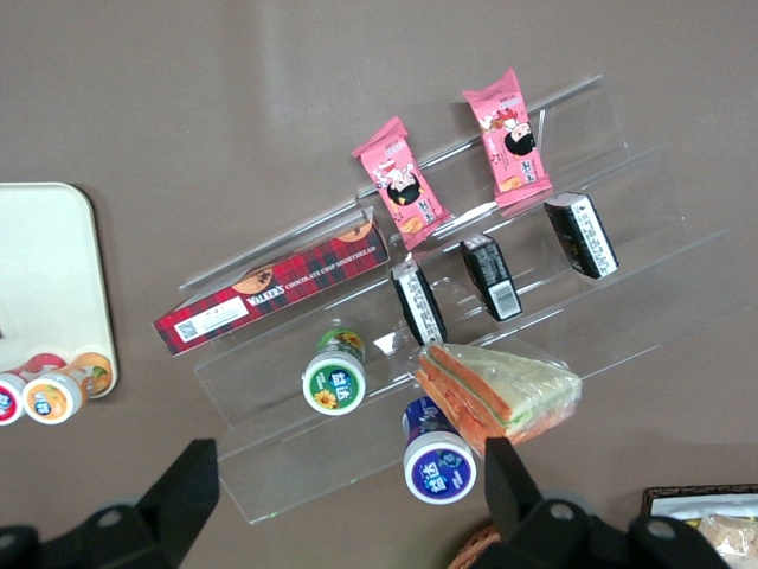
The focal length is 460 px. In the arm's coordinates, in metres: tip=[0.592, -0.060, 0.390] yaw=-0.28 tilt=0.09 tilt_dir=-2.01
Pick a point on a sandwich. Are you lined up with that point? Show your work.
Sandwich: at (498, 390)
Where the gripper would land: (382, 257)
Gap right in the picture ≈ 0.086 m
Gap up in the picture ≈ -0.060 m
Picture right, in the arm's axes = (cos(yaw), sin(yaw)) = (cos(-0.28), sin(-0.28)) = (0.961, -0.276)
Picture up, in the arm's axes = (-sin(yaw), cos(yaw)) = (0.276, 0.961)
Move = gap right * picture right + gap up * picture up = 0.086 * (0.961, -0.276) + (-0.060) * (0.276, 0.961) = (0.066, -0.081) m
New position = tip + move = (0.592, -0.060) + (0.066, -0.081) = (0.658, -0.141) m
Length of the move = sqrt(0.066^2 + (-0.081)^2) = 0.104 m
Lined up (within 0.02 m)? 0.104 >= 0.02, so no
